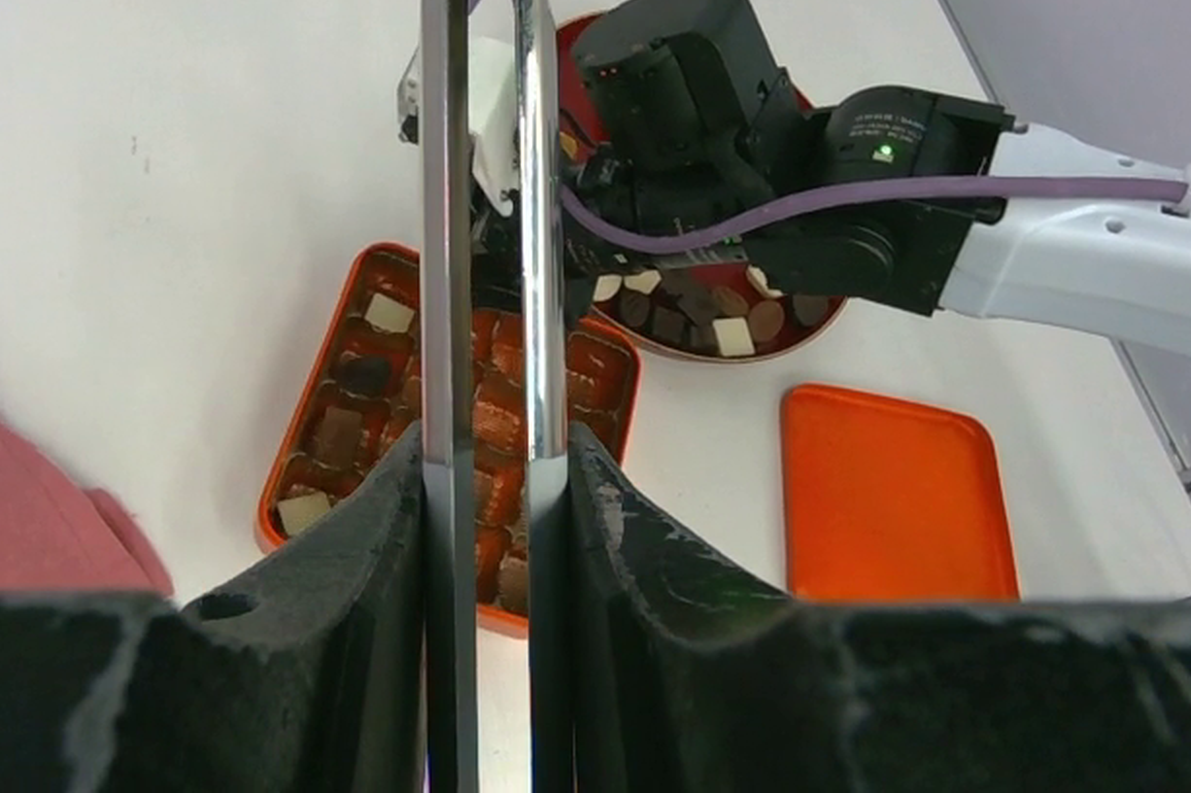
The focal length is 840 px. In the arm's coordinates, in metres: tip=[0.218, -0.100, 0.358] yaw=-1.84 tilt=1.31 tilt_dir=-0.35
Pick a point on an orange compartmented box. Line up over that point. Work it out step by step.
Orange compartmented box: at (362, 393)
Going straight down, the gripper lands at: (314, 612)
Offset right in the image ≈ 0.013 m
Offset up in the image ≈ 0.114 m
Image right, in the arm's axes = (cos(yaw), sin(yaw)) = (cos(-1.84), sin(-1.84)) = (-0.266, -0.964)
Image up, in the arm's axes = (-sin(yaw), cos(yaw)) = (0.964, -0.266)
Move = offset right × image right + offset up × image up = 0.013 × (-0.266, -0.964) + 0.114 × (0.964, -0.266) = (0.106, -0.043) m
New position = tip + move = (0.218, -0.100) + (0.106, -0.043) = (0.324, -0.143) m
Distance to move = √(0.106² + (-0.043)²) = 0.114 m
Lined up before moving (within 0.02 m)? 0.114 ≥ 0.02, so no
